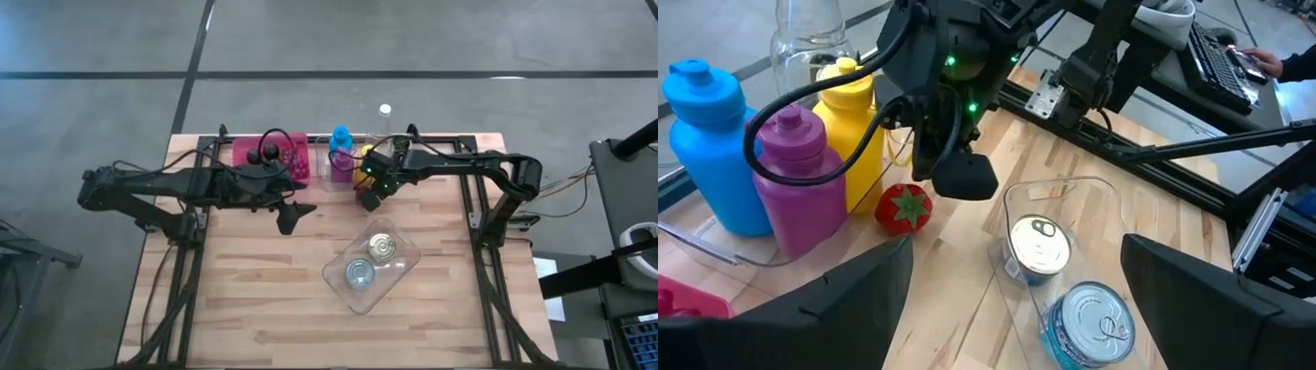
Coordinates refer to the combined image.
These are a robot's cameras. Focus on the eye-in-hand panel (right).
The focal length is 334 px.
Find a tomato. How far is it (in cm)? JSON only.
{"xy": [904, 209], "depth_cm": 38.7}
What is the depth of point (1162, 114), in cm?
224.6
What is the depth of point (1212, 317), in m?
0.07
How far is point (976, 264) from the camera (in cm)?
43.2
